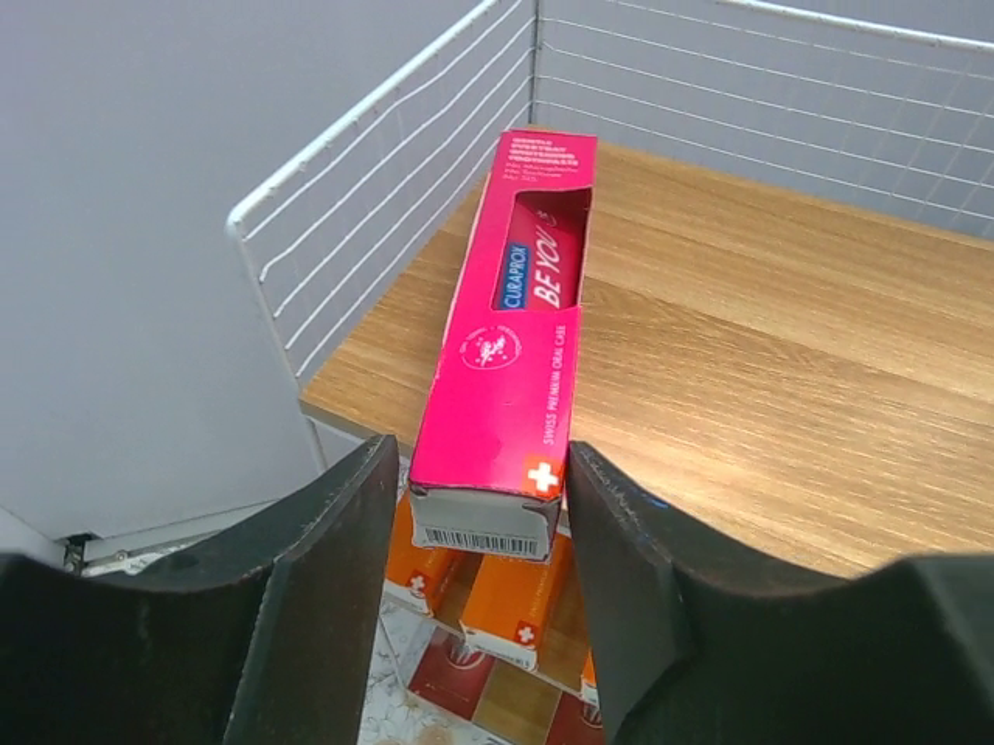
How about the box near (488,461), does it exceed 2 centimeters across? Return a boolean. True
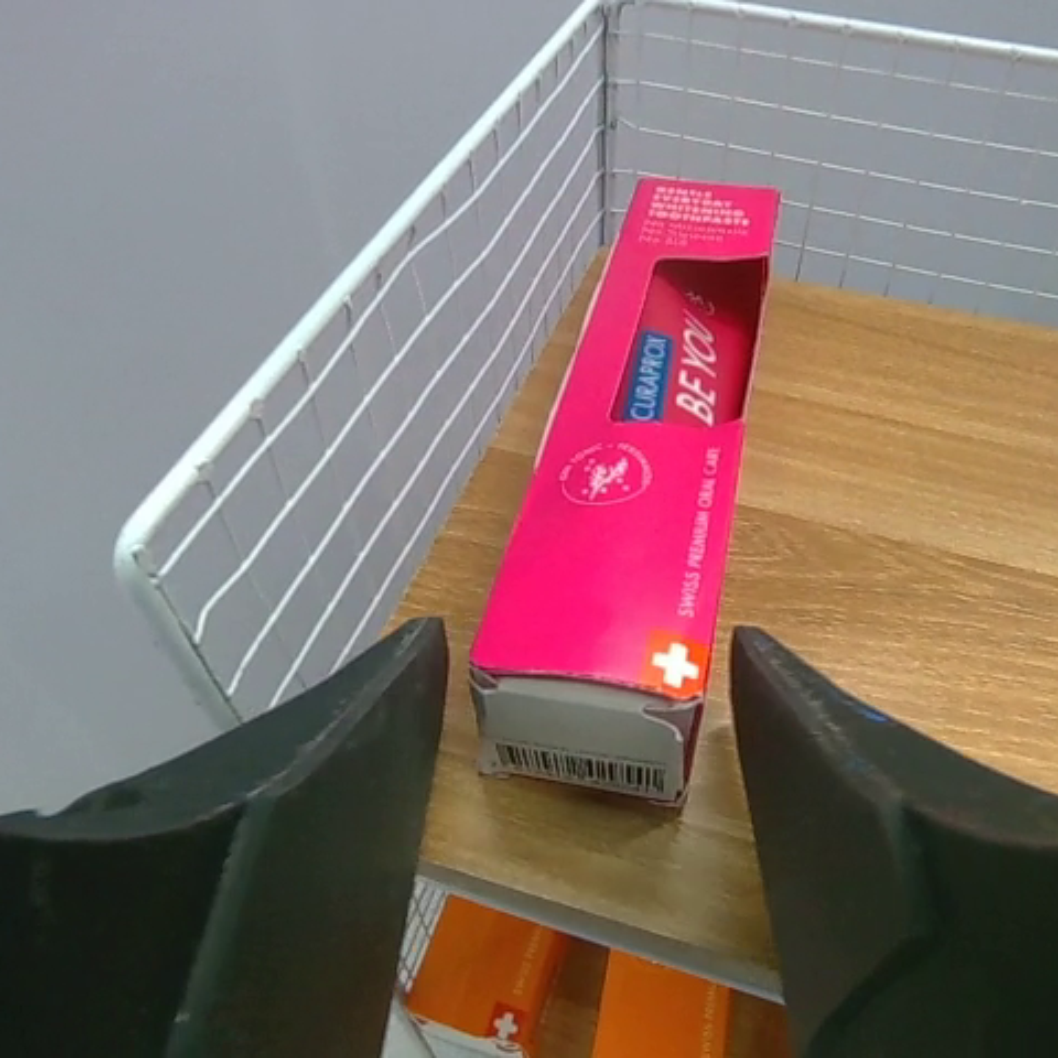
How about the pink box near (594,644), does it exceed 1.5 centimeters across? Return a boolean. True
